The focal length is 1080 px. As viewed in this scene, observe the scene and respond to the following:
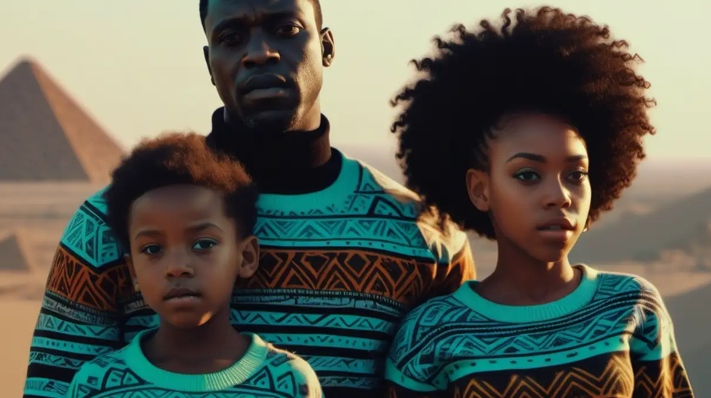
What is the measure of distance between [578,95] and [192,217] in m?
1.37

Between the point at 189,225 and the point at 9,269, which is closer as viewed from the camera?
the point at 189,225

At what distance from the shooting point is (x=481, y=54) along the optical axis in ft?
12.4

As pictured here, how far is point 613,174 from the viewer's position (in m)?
3.87

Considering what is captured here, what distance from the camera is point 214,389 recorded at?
3.11m

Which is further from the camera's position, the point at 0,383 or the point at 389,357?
the point at 0,383

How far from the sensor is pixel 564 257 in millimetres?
3481

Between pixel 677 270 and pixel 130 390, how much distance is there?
36873 mm

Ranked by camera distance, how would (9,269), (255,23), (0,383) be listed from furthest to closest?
(9,269) > (0,383) > (255,23)

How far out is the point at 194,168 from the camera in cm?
329

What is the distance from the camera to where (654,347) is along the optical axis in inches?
136

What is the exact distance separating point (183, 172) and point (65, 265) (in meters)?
0.70

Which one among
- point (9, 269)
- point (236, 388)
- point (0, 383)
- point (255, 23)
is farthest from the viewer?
point (9, 269)

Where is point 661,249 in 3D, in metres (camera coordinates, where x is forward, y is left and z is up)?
(42.32, -12.01, -1.98)

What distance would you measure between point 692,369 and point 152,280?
18.3 metres

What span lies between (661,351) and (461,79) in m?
1.14

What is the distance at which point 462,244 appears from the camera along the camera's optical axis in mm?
4185

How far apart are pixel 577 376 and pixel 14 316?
33813 millimetres

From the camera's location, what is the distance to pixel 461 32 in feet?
12.7

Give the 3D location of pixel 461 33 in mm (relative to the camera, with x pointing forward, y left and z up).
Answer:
(3885, -381, 597)

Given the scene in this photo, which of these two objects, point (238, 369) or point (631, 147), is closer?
point (238, 369)

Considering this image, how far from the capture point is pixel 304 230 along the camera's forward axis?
3.75m

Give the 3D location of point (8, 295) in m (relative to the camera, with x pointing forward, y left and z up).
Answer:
(38.95, 12.56, -3.50)
